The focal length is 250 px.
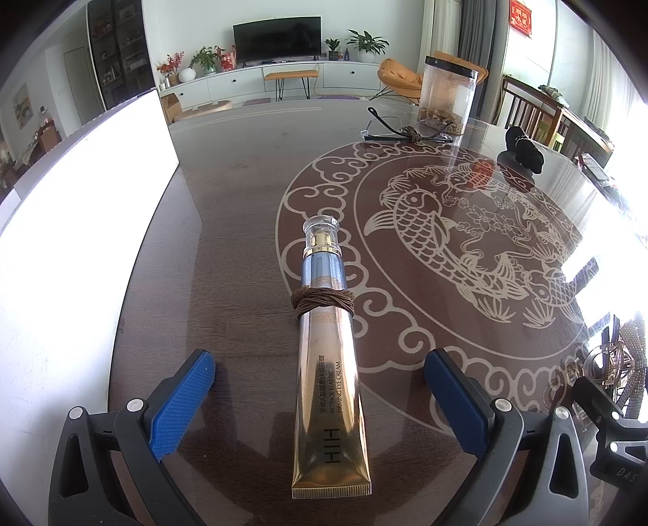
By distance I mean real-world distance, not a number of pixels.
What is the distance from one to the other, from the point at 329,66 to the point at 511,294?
276.0 centimetres

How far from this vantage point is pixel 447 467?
0.277 feet

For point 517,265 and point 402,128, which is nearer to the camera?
point 517,265

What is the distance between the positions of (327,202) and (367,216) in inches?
1.37

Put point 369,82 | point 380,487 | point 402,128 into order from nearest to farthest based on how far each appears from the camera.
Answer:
point 380,487 < point 402,128 < point 369,82

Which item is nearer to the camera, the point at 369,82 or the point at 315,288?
the point at 315,288

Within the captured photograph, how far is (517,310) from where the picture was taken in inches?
5.17

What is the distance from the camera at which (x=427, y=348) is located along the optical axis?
0.403 ft

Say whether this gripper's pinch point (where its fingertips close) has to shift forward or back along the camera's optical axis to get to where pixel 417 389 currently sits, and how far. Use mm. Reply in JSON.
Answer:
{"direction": "back", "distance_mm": 20}

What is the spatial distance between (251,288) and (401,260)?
0.316ft

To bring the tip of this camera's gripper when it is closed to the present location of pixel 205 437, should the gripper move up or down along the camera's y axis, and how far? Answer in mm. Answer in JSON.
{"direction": "down", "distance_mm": 43}

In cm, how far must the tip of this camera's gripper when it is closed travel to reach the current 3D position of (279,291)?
3.9

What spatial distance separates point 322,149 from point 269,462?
10.97 inches

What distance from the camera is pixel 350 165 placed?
0.744ft

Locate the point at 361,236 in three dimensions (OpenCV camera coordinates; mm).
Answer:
(30, -31, 170)

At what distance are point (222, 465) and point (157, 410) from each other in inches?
2.16

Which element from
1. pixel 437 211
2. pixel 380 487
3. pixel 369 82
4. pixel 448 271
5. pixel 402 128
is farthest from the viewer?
pixel 369 82

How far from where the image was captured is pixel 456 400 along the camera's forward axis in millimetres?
77

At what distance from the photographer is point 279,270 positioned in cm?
15.4

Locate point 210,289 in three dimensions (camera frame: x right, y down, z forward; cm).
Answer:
(-6.7, 0.6, 14.7)

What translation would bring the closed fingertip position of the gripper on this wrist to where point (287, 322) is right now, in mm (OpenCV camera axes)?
(-16, -12, 3)

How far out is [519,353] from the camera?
4.51 inches

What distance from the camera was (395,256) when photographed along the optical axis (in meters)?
0.159

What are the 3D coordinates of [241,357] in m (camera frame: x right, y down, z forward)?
(-0.040, 0.040, 0.123)

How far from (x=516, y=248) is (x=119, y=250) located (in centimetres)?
32.0

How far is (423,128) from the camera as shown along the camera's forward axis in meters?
0.308

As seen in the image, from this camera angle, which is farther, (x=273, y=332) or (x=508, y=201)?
(x=508, y=201)
